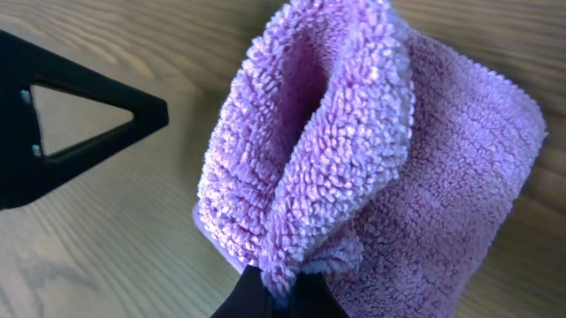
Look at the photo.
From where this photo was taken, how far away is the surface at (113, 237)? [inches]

9.5 in.

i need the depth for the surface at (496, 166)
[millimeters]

99 mm.

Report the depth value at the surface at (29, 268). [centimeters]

27.2 cm.

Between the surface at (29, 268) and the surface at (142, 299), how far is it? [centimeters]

14.6 cm.

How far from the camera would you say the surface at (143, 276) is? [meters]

0.221 m.

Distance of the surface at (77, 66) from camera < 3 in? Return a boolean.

False

